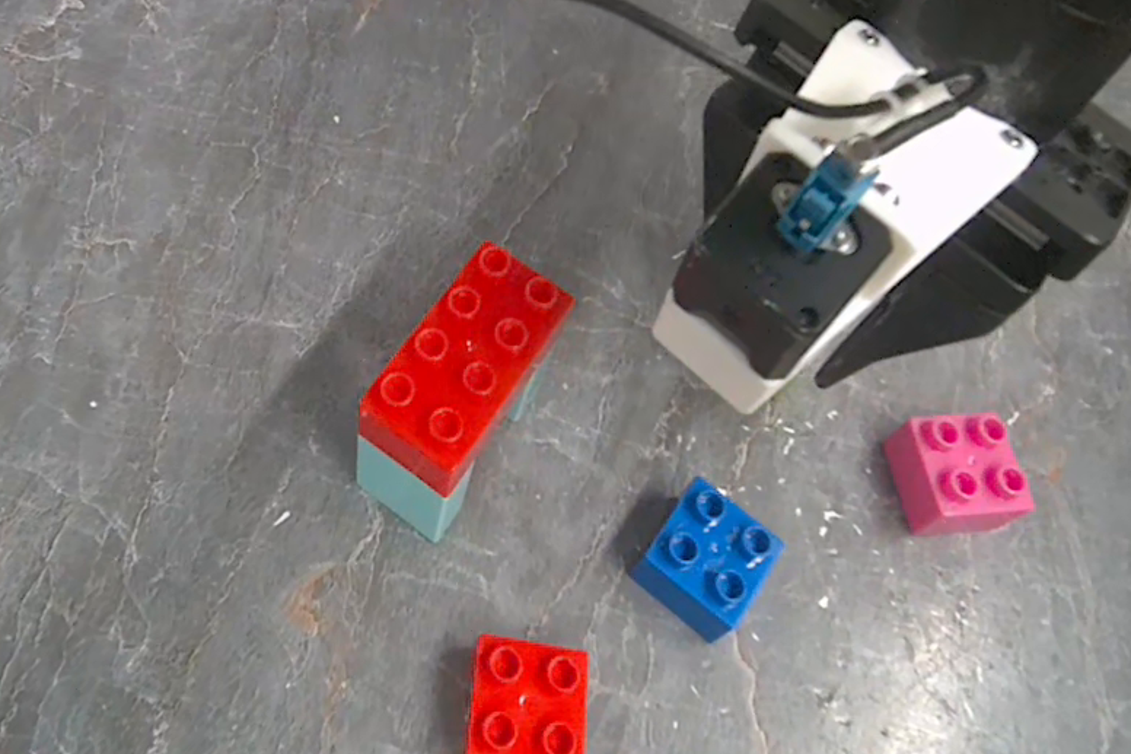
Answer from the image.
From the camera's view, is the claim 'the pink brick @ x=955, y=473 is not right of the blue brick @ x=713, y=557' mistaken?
Yes

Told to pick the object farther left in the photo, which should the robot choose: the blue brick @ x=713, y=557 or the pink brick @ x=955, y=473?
The blue brick

